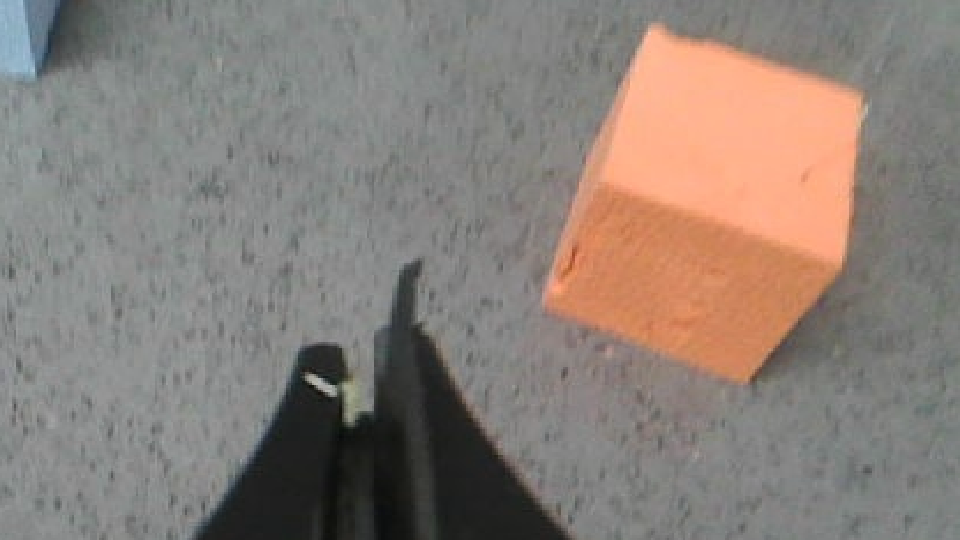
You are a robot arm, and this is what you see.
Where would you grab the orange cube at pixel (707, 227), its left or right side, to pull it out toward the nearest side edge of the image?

right

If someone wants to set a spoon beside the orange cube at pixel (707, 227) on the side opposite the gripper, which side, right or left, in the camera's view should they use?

right

